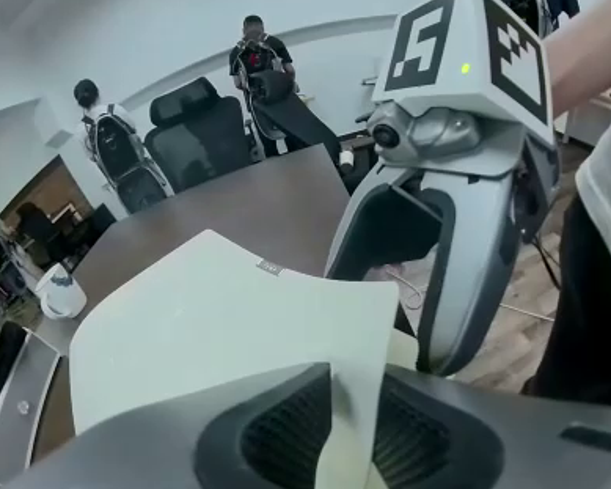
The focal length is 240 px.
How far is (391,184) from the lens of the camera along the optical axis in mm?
142

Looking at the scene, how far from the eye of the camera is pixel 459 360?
0.078 m

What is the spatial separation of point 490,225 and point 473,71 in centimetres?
6.2

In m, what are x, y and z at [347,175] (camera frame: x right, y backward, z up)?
(0.219, -1.208, 0.367)

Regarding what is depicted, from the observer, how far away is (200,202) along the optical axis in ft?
1.919

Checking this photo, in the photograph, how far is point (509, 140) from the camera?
7.3 centimetres

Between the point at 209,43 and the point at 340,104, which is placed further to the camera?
the point at 340,104

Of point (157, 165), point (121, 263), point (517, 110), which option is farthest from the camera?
point (157, 165)

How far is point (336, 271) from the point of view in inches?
6.89

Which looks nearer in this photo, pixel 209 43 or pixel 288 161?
pixel 288 161

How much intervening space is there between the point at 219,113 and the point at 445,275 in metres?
1.300

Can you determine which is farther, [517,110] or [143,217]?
[143,217]

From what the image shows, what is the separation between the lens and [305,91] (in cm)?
249.2

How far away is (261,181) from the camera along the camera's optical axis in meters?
0.557

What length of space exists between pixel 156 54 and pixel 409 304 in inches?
127.74

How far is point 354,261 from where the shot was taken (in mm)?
176

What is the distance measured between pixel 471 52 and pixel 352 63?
121.68 inches

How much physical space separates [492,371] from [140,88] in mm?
3716

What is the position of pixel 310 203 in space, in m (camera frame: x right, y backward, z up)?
(0.007, -0.405, 0.070)

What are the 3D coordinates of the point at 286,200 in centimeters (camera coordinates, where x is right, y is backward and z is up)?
(-3.6, -44.2, 8.2)

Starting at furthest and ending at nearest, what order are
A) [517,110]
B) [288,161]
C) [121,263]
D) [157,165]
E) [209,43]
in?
[209,43] → [157,165] → [288,161] → [121,263] → [517,110]

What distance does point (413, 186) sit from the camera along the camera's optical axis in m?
0.142

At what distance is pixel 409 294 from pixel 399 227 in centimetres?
99.6
